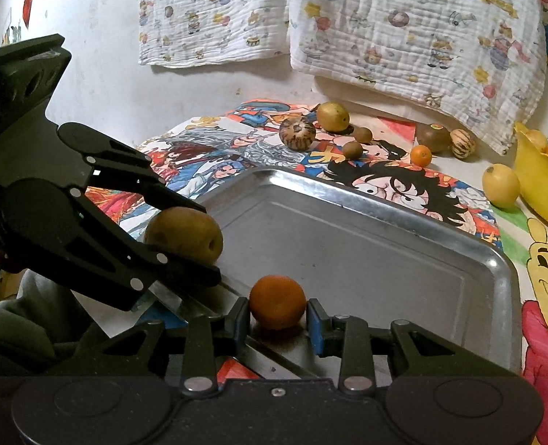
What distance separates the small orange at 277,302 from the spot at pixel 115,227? 0.093m
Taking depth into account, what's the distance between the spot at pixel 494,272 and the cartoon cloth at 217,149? 0.373m
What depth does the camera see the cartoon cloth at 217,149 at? 0.381m
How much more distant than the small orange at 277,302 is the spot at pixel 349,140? 0.290m
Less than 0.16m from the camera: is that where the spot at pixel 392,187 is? no
